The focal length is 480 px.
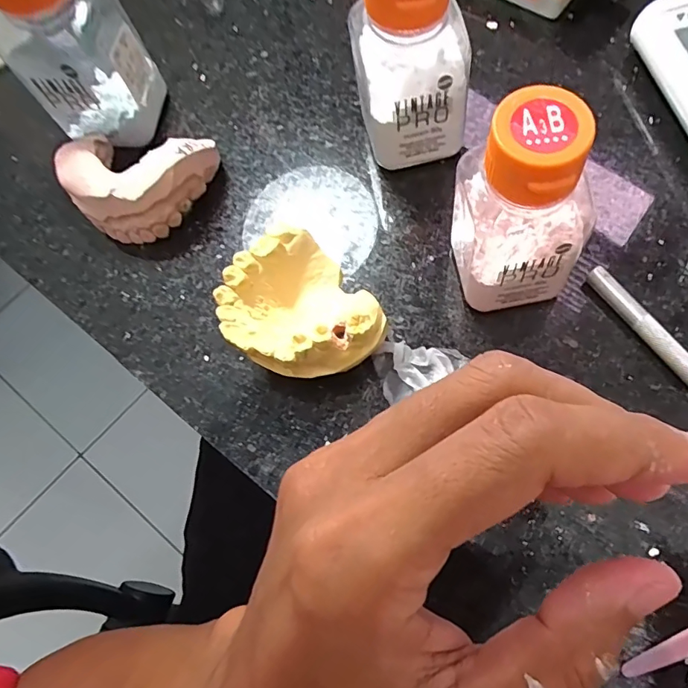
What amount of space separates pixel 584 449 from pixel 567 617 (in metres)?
0.039

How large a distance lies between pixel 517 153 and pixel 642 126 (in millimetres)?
131

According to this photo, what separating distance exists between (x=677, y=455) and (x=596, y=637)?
40 millimetres

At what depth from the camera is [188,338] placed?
21.3 centimetres

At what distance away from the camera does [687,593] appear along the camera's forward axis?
0.461 feet

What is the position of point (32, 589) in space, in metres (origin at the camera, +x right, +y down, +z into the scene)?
(-0.249, 0.202, 0.400)

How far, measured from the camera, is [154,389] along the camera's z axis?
0.676 ft

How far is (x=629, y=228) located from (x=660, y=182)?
0.030 meters

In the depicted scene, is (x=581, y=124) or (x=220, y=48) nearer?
(x=581, y=124)

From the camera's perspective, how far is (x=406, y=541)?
0.080m

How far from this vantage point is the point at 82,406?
1124mm

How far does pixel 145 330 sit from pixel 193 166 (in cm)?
7.2

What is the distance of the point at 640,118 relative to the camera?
223mm

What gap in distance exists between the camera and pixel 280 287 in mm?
193

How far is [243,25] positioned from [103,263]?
0.482 ft

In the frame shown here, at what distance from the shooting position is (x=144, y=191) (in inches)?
8.66

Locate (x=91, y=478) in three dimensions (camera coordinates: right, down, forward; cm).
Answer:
(-56.1, 31.7, 113.6)

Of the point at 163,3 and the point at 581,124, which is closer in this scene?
the point at 581,124

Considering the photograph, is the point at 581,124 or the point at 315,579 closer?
the point at 315,579

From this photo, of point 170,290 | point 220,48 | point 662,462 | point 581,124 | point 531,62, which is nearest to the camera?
point 662,462

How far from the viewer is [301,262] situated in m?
0.197

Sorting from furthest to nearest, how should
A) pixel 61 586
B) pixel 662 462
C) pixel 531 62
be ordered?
1. pixel 61 586
2. pixel 531 62
3. pixel 662 462

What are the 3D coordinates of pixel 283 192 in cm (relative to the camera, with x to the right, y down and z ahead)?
(-2.5, -6.6, 23.6)
